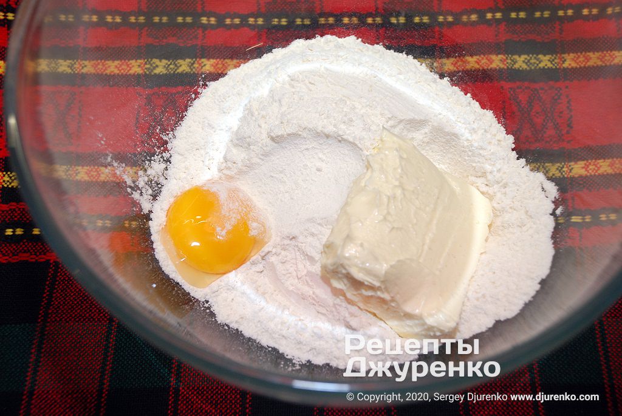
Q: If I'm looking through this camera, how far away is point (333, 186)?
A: 248 millimetres
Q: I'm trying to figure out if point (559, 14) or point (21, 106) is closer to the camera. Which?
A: Point (21, 106)
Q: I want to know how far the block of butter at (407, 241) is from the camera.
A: 228 millimetres
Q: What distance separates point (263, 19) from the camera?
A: 292 millimetres
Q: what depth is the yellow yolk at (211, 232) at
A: 251 millimetres
